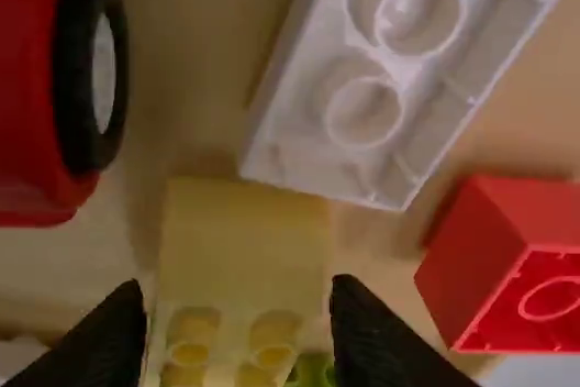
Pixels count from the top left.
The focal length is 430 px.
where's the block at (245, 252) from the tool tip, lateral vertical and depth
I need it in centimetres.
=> right by 0.1 cm / up by 2.1 cm / back by 0.9 cm
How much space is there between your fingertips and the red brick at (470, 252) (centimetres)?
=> 4.9 cm
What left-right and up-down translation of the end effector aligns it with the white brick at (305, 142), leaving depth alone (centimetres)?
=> right by 1.1 cm / up by 4.1 cm
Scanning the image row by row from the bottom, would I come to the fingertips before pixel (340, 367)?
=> no
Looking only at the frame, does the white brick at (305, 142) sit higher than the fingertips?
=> yes
